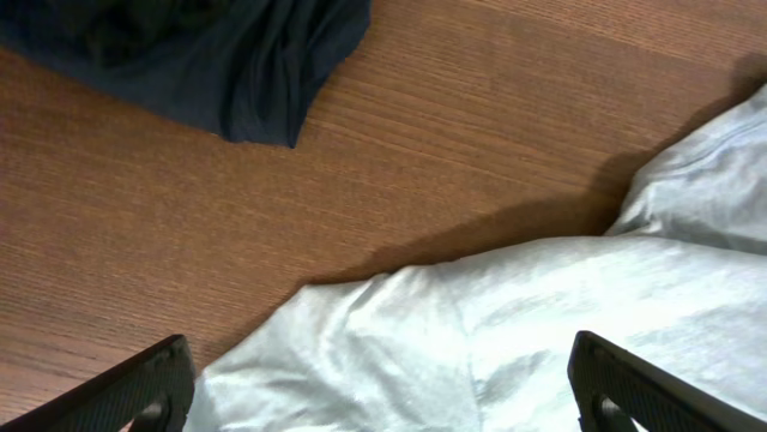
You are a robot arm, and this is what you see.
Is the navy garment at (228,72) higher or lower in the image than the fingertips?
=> higher
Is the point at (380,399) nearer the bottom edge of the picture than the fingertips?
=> yes
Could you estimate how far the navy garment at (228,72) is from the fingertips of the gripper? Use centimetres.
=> 16.6 cm
